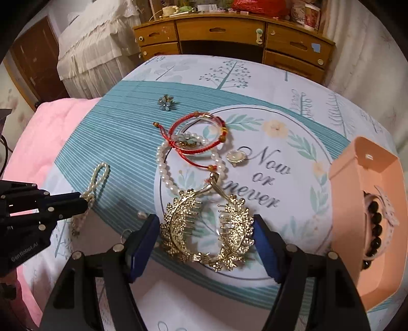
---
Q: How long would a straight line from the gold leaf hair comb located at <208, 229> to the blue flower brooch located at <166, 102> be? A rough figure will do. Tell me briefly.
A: Around 0.17 metres.
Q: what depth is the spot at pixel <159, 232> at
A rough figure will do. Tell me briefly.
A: Close to 0.12 metres.
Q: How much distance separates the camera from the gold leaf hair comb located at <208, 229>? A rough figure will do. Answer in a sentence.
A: It's about 0.13 metres away.
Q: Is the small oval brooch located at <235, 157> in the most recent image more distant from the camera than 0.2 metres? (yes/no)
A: No.
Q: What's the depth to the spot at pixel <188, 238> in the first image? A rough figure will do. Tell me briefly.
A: Roughly 0.12 metres.
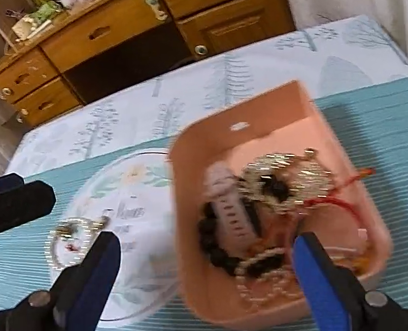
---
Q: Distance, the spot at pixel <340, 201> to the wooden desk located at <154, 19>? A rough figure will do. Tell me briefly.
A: About 0.88 metres.
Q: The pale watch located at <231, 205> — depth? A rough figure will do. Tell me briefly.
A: Looks like 0.20 metres.
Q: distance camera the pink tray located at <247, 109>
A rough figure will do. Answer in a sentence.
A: It's roughly 0.27 metres from the lens.
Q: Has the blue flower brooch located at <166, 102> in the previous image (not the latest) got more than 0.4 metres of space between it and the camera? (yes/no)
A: No.
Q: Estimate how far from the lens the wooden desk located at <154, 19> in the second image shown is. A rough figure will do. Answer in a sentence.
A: The camera is 0.89 metres from the wooden desk located at <154, 19> in the second image shown.
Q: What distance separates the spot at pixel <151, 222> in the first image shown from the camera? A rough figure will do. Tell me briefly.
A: Roughly 0.10 metres from the viewpoint.
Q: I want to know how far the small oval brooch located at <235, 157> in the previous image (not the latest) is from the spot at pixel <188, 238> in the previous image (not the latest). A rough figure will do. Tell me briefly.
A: Roughly 0.09 metres.
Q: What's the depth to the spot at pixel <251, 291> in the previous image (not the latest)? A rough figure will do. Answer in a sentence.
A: I'd estimate 0.10 metres.
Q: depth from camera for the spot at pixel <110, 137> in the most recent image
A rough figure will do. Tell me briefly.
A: Looks like 0.42 metres.
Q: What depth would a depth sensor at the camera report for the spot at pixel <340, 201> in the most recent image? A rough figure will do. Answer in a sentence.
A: The camera is 0.21 metres from the spot at pixel <340, 201> in the most recent image.
